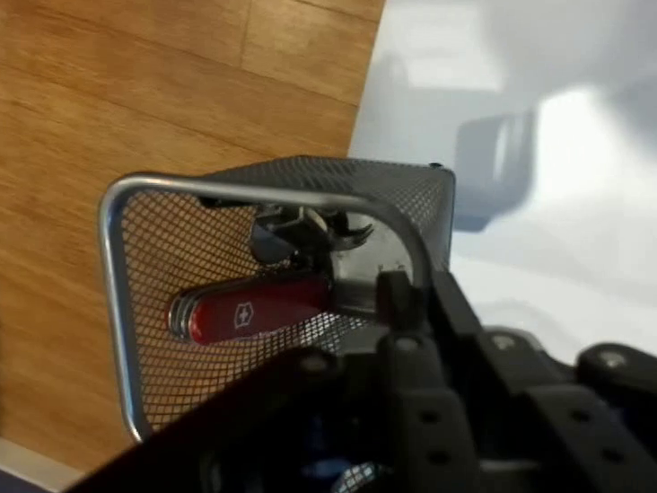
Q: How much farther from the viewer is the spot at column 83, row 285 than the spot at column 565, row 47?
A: 1.30 metres
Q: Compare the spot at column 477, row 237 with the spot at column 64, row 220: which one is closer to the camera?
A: the spot at column 477, row 237
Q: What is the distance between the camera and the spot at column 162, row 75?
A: 1.29 metres
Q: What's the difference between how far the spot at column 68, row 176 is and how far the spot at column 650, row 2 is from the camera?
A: 1.20 metres
